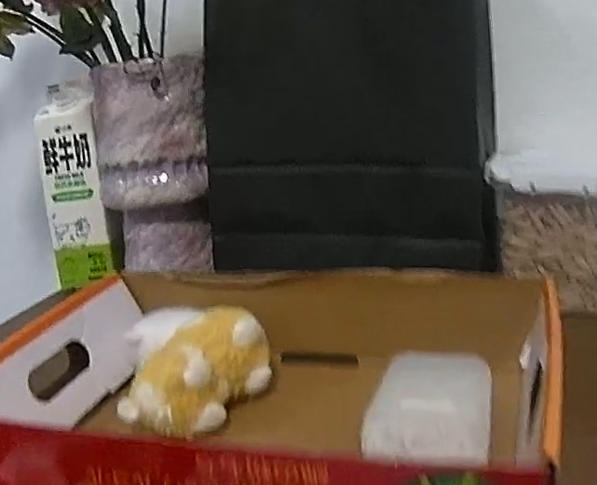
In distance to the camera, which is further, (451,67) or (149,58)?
(149,58)

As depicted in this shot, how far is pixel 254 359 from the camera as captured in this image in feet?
1.475

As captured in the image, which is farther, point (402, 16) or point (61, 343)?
point (402, 16)

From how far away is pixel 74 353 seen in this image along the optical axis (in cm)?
46.9

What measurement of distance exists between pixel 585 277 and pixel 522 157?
0.126 m

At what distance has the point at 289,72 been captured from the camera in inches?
23.88

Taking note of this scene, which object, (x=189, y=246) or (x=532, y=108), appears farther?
(x=189, y=246)

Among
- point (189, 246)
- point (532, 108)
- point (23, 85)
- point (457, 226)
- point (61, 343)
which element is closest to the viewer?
point (61, 343)

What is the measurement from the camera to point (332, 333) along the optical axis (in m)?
0.502

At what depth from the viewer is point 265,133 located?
2.057 feet

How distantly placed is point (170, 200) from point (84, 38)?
0.194 meters

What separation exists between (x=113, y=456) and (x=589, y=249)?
41.8 centimetres

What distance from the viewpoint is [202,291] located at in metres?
0.527

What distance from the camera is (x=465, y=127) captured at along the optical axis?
1.799 ft

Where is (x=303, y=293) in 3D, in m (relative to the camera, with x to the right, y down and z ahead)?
(0.003, 0.037, 0.501)

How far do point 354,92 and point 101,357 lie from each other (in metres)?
0.299

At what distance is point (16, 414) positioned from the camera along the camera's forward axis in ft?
1.305

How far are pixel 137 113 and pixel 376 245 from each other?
0.265 meters

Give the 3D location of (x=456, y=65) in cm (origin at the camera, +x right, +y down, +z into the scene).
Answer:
(12.2, -14.6, 53.8)

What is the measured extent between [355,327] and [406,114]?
192 mm

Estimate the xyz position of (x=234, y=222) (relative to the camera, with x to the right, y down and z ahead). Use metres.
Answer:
(-0.061, -0.020, 0.656)

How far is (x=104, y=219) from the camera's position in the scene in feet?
2.458

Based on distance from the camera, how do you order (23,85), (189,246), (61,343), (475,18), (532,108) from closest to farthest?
(61,343) → (475,18) → (532,108) → (189,246) → (23,85)
